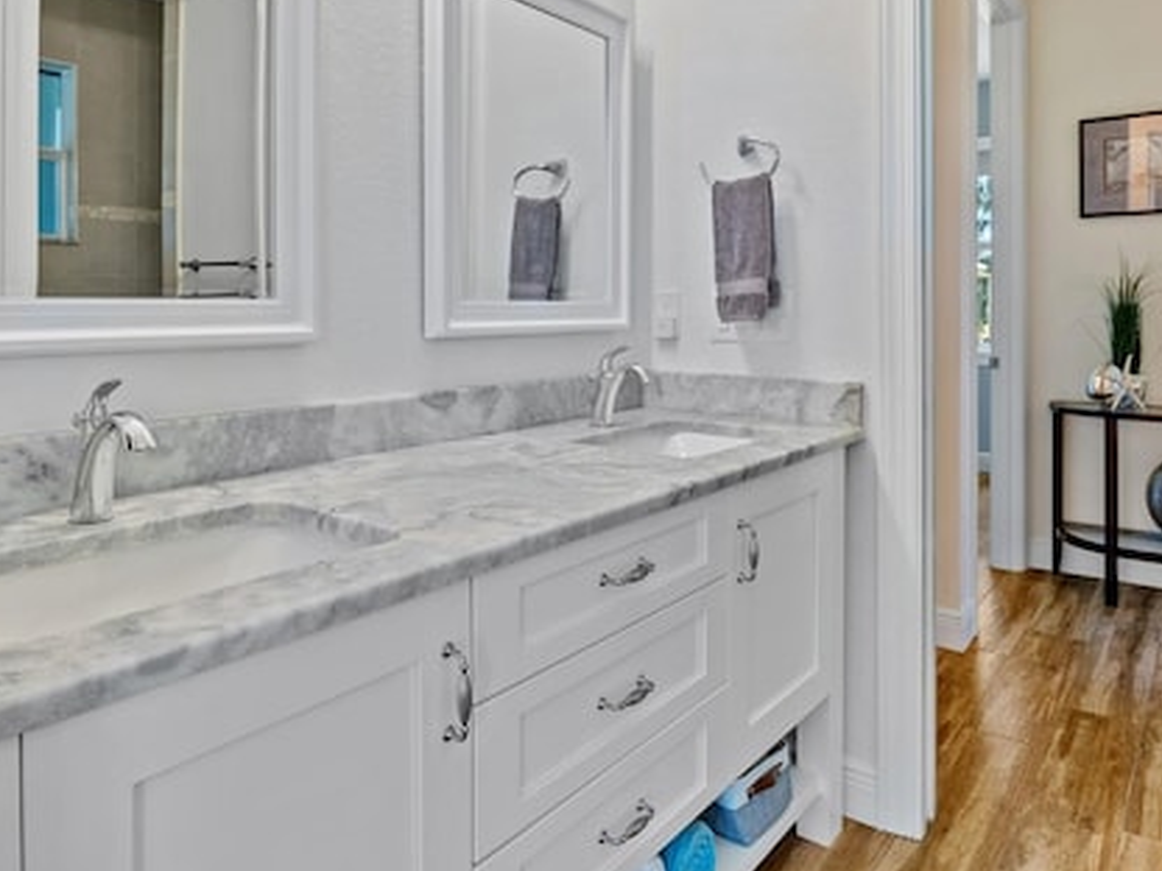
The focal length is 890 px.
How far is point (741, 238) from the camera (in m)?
2.05
